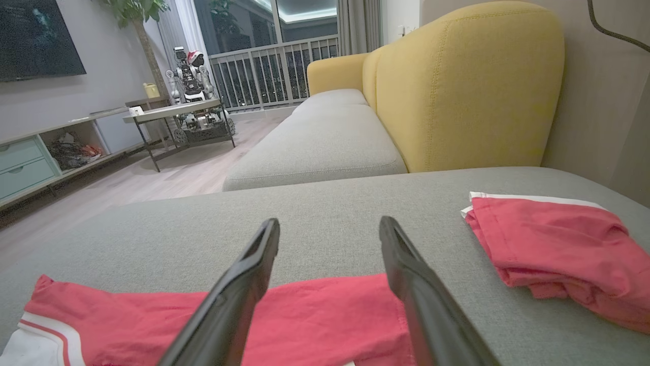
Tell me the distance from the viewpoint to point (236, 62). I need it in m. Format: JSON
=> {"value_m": 3.568}
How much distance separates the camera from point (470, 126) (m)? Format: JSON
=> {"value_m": 0.574}
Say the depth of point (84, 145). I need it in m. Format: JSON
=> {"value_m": 2.164}
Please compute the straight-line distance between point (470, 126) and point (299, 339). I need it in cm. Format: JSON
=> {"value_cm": 57.3}
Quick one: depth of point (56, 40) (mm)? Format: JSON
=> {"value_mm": 2034}
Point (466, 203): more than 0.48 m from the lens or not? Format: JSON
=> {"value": false}
